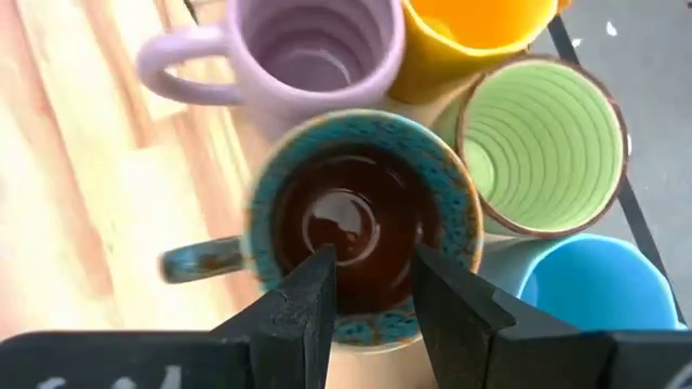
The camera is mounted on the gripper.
Sweeping across the image from its left edge, which of the green mug at (542, 133) or the teal mug at (375, 331) would the gripper draw level with first? the teal mug
Mirror the photo across its vertical centre line. From the teal mug at (375, 331), which way is the green mug at (542, 133) now, left or right? left
